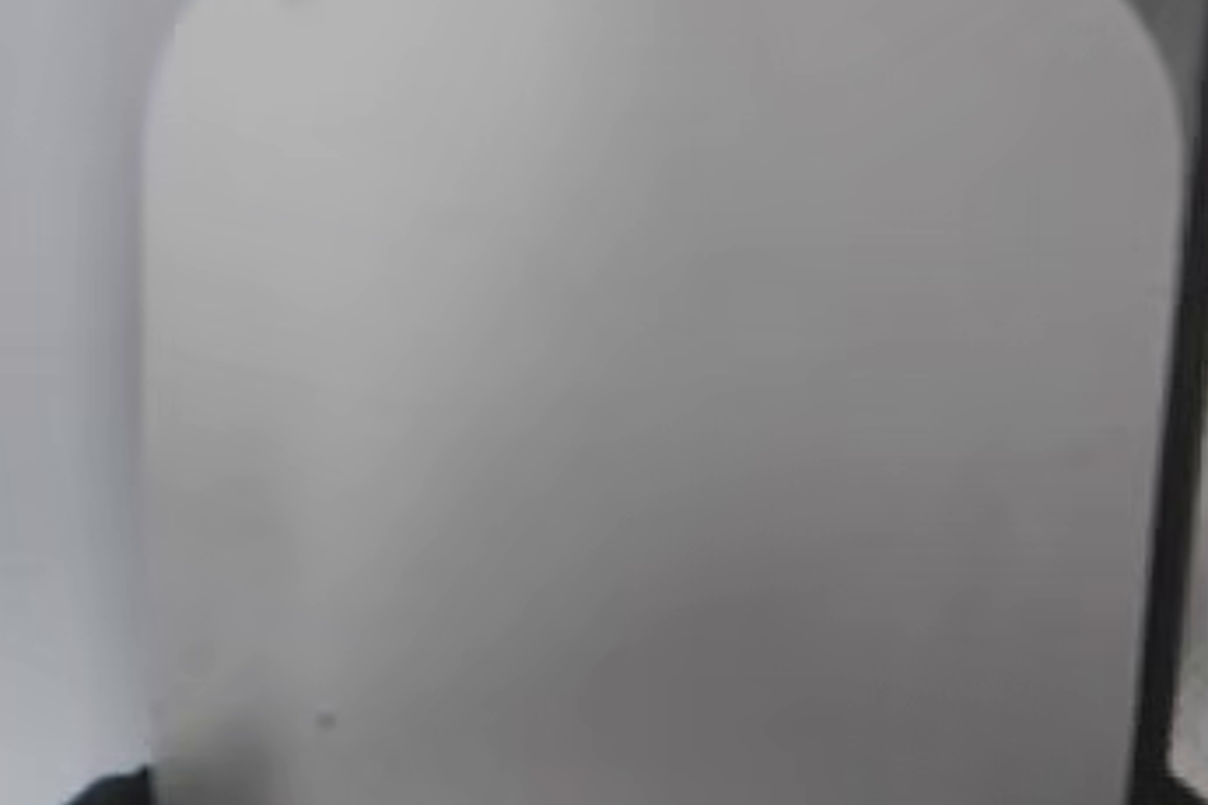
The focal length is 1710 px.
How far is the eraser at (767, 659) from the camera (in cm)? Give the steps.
Actual span ~ 5.9 cm
Edges: (159, 659), (1136, 659)
Span in the image = 1136 - 159 = 977 px
Depth = focal length * actual span / span in the image = 1710 * 5.9 / 977 = 10.3 cm
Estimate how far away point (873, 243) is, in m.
0.10
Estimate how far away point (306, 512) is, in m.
0.10
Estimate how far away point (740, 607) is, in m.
0.10
